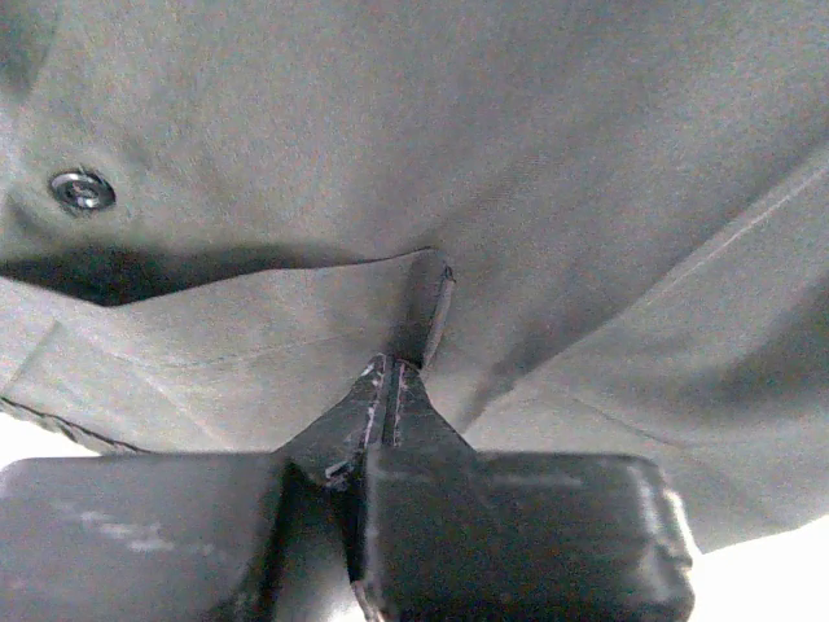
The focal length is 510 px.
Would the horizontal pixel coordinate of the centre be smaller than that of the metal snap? no
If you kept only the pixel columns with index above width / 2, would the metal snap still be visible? no
